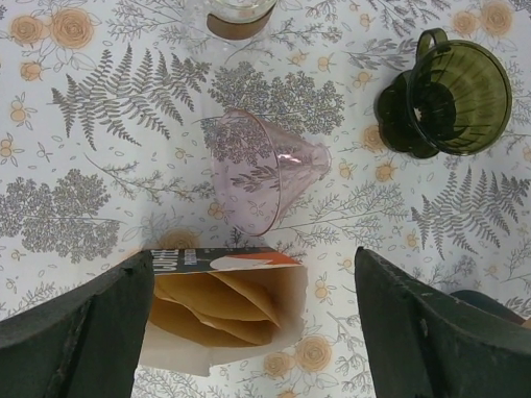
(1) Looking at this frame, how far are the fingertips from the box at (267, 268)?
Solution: around 17.7 cm
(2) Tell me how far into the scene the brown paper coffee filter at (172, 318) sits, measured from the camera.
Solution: around 32.2 cm
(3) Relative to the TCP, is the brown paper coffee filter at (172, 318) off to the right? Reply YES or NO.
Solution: NO
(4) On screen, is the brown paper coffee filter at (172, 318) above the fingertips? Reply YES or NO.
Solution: NO
